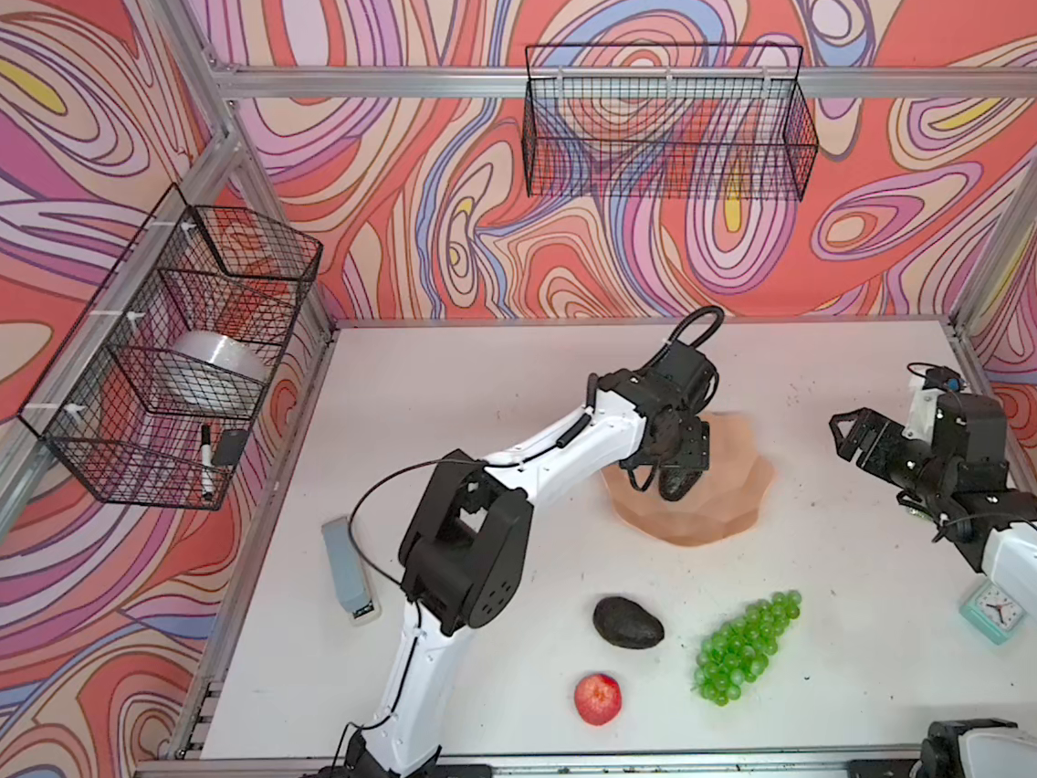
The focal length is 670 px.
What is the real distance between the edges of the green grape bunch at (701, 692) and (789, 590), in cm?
18.5
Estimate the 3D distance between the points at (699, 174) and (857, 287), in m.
0.392
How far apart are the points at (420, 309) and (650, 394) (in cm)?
70.0
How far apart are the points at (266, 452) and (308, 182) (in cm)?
43.3
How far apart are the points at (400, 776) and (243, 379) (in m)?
0.434
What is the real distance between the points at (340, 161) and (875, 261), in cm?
90.5
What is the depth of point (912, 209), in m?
1.115
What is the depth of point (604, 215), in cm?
111.5
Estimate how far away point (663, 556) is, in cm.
93.9
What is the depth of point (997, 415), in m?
0.642
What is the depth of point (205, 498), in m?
0.704
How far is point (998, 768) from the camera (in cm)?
60.4
